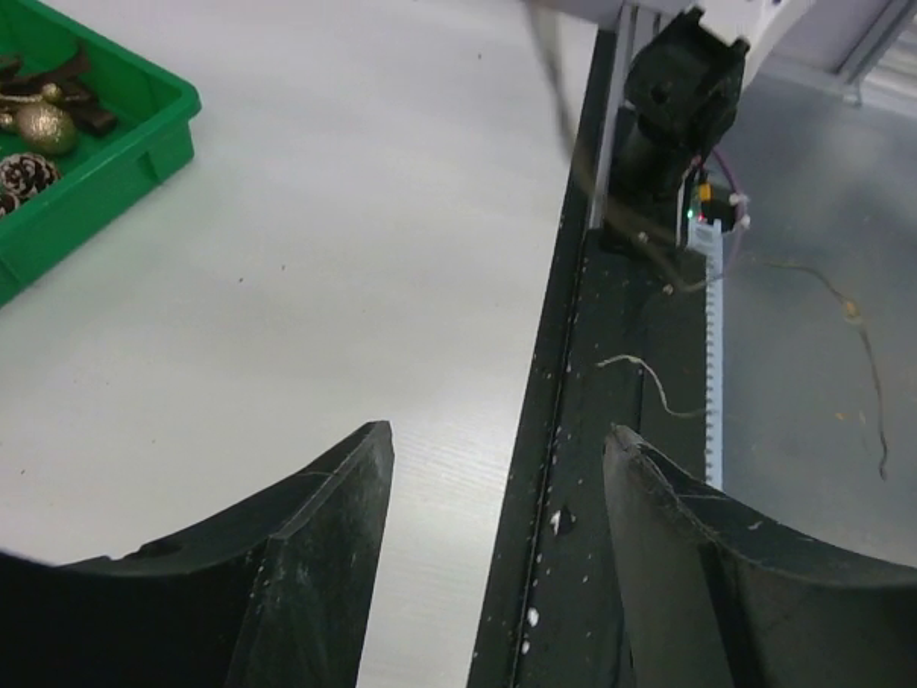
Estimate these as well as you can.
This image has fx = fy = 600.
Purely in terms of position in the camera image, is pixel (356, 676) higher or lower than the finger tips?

lower

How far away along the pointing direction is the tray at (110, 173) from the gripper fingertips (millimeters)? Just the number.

287

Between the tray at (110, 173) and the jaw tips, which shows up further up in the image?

the tray at (110, 173)

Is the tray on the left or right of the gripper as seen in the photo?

left

